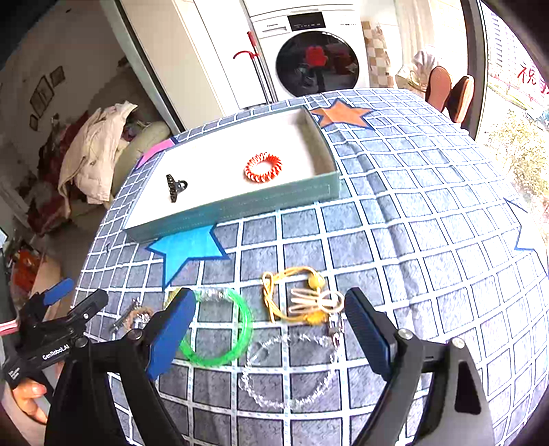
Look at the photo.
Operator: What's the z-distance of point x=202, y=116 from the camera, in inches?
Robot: Point x=202, y=116 lies at roughly 39.0 inches from the camera.
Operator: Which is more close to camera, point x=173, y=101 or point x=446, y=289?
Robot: Comparing point x=173, y=101 and point x=446, y=289, the smaller distance from the camera belongs to point x=446, y=289.
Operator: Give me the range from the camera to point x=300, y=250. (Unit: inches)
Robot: The range from the camera to point x=300, y=250 is 7.8 inches.
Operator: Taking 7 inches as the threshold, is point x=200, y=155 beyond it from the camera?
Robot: yep
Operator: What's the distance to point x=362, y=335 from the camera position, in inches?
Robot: From the look of it, point x=362, y=335 is 3.3 inches from the camera.
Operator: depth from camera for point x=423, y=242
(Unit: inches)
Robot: Point x=423, y=242 sits 6.3 inches from the camera.
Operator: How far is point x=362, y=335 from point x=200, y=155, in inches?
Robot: Point x=362, y=335 and point x=200, y=155 are 15.4 inches apart.
